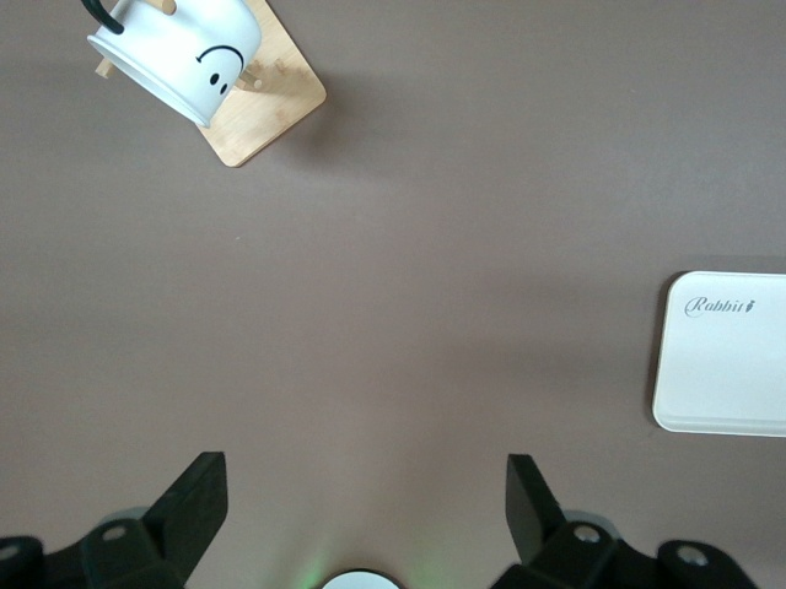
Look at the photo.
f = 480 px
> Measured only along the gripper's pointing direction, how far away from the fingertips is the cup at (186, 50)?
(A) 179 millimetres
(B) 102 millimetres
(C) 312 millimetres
A
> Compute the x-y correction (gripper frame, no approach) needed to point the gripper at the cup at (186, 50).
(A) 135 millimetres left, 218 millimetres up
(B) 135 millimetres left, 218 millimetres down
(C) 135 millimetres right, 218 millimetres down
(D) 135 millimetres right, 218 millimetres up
A
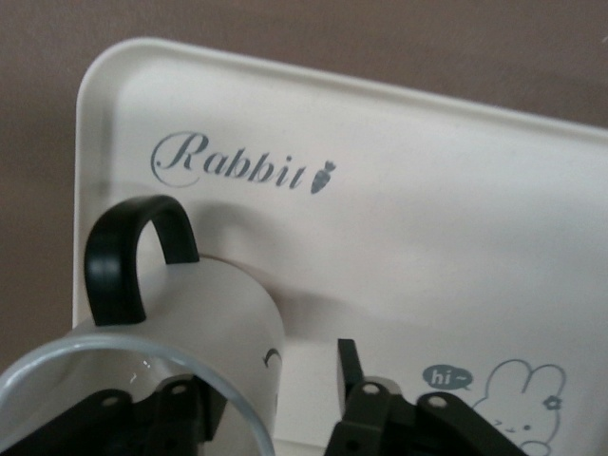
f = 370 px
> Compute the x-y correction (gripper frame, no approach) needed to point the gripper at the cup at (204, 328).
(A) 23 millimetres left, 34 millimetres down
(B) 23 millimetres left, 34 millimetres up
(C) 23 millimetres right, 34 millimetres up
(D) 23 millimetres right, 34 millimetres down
B
